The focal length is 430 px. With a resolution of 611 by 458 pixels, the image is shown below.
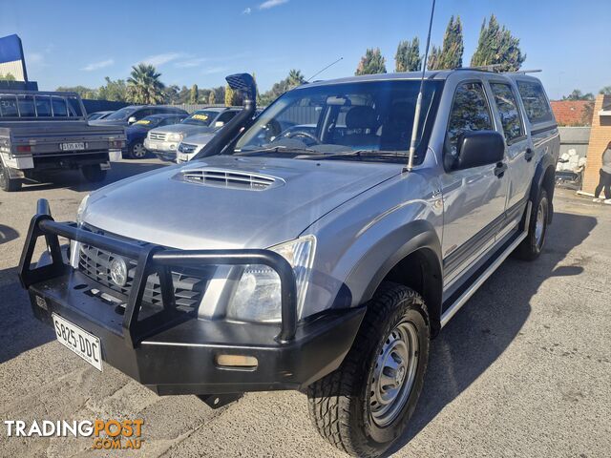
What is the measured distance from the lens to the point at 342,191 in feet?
6.70

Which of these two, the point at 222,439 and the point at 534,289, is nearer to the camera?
the point at 222,439

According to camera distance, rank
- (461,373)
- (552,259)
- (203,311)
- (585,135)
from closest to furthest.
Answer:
1. (203,311)
2. (461,373)
3. (552,259)
4. (585,135)

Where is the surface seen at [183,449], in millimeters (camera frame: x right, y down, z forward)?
(-616, 1119, 2195)

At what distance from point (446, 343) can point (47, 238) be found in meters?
2.68

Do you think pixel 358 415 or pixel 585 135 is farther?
pixel 585 135

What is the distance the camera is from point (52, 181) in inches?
399

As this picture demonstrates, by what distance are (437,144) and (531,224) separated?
8.68 ft

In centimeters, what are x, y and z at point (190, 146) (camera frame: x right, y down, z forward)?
(-234, -168, 884)

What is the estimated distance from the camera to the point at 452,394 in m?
2.62

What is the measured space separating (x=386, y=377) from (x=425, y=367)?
382 millimetres

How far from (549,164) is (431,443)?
3.88 metres

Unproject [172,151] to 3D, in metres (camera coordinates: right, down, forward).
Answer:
(-3.43, -2.00, 11.16)

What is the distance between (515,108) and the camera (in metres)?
4.09

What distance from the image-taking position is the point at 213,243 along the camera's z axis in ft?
5.68

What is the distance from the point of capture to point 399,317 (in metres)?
2.06

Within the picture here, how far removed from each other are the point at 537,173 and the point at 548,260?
120 cm

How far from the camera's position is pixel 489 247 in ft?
11.7

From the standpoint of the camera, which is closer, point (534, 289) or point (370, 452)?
point (370, 452)

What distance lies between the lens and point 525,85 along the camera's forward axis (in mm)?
4723

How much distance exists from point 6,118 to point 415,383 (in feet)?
33.7

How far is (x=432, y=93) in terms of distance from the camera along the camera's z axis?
110 inches

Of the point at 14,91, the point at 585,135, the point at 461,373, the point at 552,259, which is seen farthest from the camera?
the point at 585,135
